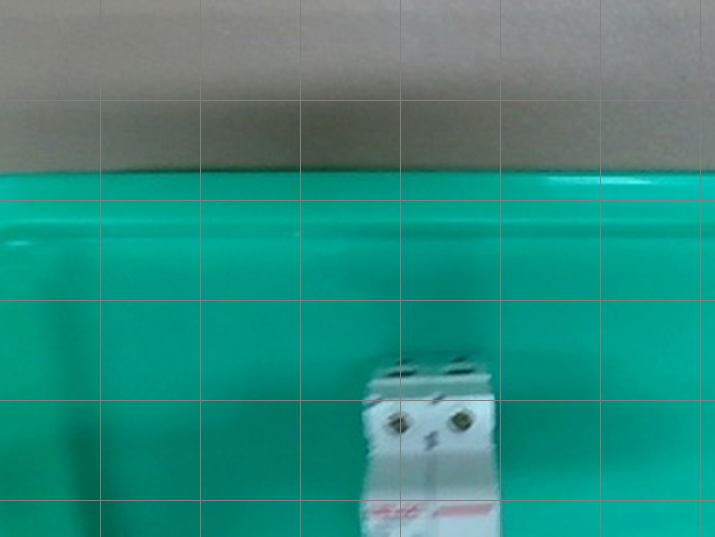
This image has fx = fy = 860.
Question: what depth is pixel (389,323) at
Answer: 27.7cm

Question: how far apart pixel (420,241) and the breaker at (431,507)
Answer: 8.4cm

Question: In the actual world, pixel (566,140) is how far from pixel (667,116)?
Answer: 3.1cm

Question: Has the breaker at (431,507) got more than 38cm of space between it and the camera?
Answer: No

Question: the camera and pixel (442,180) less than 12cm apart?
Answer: No

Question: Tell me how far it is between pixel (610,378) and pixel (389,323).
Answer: 7.5cm

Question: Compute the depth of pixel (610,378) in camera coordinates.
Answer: 27.3cm

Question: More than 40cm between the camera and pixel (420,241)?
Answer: No

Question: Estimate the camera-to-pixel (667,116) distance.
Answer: 25.0cm

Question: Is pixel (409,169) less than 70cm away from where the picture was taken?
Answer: Yes

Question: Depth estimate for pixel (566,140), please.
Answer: 25.6cm

